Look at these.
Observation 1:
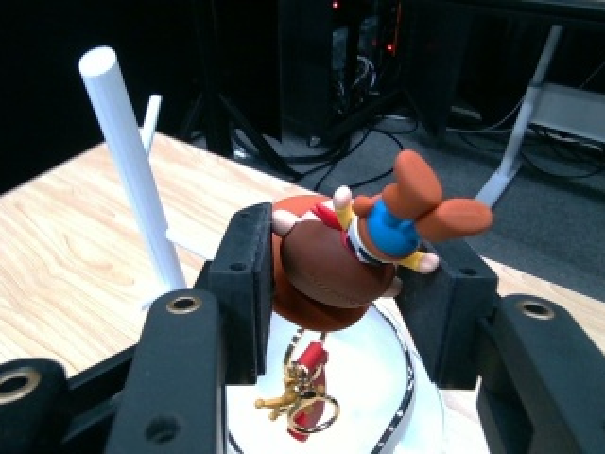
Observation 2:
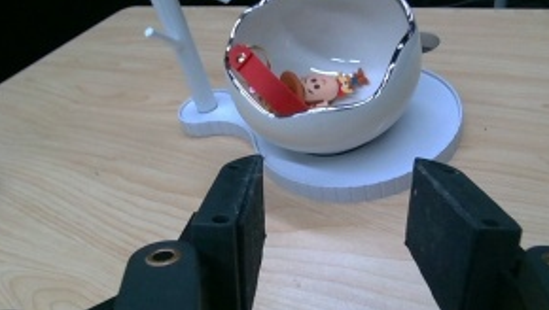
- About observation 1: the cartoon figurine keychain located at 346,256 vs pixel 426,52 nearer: The cartoon figurine keychain located at 346,256
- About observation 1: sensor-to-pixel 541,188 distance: 1.6 metres
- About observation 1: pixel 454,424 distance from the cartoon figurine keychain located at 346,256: 0.3 metres
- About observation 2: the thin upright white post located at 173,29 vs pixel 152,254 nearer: Pixel 152,254
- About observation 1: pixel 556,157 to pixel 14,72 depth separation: 0.7 metres
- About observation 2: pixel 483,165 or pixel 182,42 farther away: Pixel 182,42
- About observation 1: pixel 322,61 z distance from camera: 1.5 metres
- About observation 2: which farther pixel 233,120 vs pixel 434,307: Pixel 233,120
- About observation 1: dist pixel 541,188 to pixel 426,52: 0.7 metres
